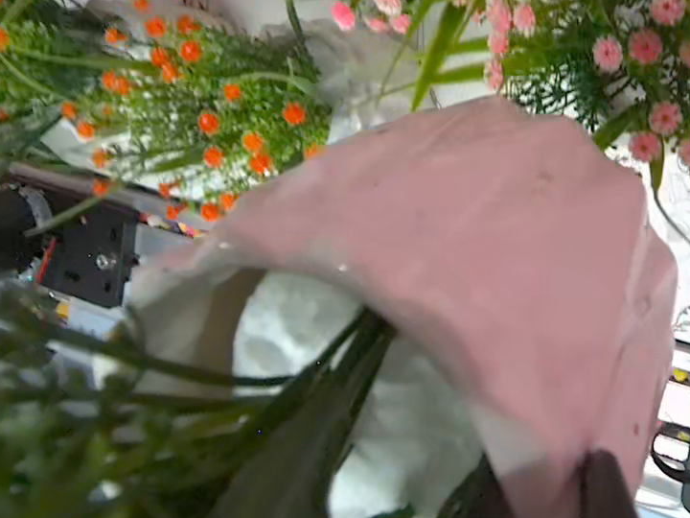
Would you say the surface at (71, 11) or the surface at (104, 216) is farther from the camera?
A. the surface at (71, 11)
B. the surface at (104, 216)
B.
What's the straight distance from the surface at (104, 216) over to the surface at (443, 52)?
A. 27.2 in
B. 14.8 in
B.
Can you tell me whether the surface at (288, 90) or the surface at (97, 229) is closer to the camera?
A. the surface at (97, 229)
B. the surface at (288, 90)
B.
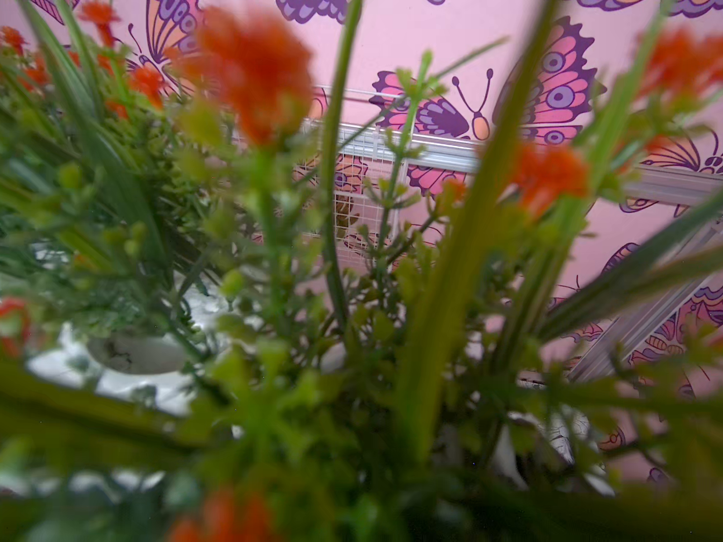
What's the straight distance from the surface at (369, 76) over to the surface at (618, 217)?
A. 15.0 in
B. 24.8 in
A.
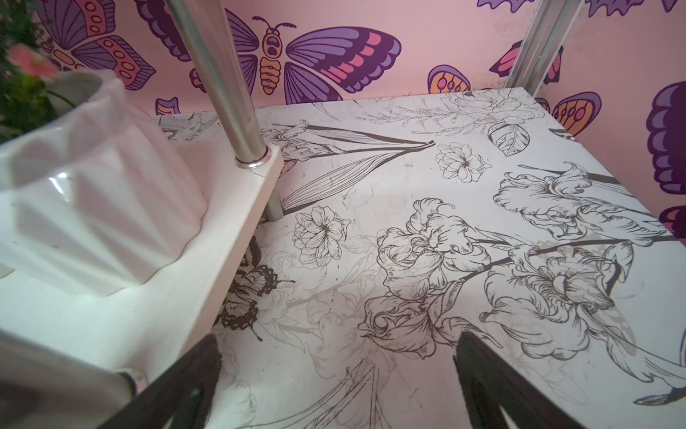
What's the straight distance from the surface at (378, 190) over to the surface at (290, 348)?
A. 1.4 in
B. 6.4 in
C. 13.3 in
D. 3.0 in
B.
